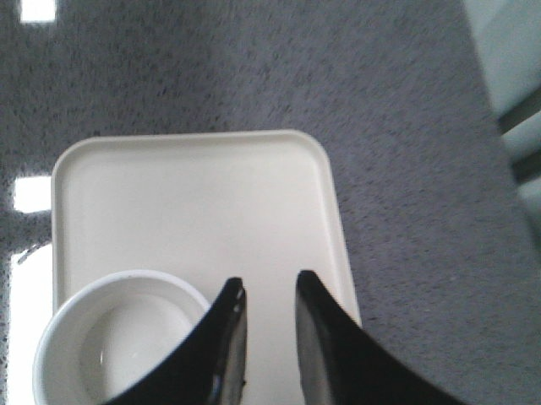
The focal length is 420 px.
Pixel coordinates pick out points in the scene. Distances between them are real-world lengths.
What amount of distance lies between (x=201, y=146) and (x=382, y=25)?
0.247 m

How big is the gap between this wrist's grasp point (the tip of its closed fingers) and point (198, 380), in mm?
51

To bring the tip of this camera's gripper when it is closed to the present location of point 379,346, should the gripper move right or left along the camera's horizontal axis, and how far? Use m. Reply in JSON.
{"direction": "right", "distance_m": 0.018}

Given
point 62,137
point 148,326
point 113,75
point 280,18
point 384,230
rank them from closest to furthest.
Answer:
point 148,326 < point 62,137 < point 113,75 < point 384,230 < point 280,18

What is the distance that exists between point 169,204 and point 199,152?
0.169 ft

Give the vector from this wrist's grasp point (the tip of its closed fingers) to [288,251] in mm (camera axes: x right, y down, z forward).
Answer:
(14, 17, 229)

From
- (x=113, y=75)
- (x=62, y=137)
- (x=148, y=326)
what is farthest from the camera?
(x=113, y=75)

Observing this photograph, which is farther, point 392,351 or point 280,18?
point 280,18

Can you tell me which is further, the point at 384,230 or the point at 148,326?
the point at 384,230

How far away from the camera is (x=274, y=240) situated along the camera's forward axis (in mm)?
345

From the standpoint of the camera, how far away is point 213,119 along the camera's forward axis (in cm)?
36.6

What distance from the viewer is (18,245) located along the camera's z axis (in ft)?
0.975

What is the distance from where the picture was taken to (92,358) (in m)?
0.282

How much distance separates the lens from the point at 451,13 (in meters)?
0.478

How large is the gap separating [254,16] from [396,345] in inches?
12.93

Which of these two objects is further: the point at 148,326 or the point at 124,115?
the point at 124,115

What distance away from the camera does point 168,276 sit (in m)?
0.280

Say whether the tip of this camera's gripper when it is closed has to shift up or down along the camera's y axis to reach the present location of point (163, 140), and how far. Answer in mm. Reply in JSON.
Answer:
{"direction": "up", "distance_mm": 75}

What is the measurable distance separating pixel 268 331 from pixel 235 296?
0.779 feet

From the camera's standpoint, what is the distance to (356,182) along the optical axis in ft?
1.260

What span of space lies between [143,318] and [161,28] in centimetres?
25.2

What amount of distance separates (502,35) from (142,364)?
0.462 meters

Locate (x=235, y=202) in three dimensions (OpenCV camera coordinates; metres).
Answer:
(-0.027, 0.008, 0.347)

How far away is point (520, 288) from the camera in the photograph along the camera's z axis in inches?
15.53

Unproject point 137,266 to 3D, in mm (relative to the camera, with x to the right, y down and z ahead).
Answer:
(-98, 55, 313)

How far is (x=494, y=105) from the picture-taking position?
1.497 feet

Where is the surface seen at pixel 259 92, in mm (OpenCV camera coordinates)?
(-8, -93, 387)
